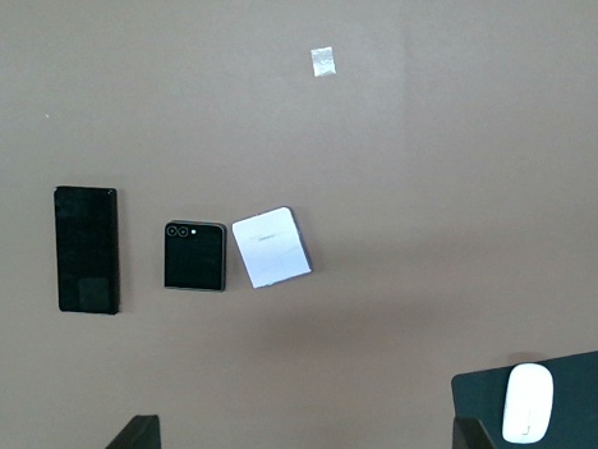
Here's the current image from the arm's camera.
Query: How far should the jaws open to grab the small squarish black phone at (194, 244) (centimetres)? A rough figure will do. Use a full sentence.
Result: For the small squarish black phone at (194, 244), the width is 7 cm.
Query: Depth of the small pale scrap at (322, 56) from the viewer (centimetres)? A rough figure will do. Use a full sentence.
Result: The estimated depth of the small pale scrap at (322, 56) from the camera is 56 cm.
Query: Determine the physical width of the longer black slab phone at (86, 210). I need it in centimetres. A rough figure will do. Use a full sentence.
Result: To grasp the longer black slab phone at (86, 210), the gripper must open about 7 cm.
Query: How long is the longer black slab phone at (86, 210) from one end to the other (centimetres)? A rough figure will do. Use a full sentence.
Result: Based on the photo, the length of the longer black slab phone at (86, 210) is estimated at 15 cm.
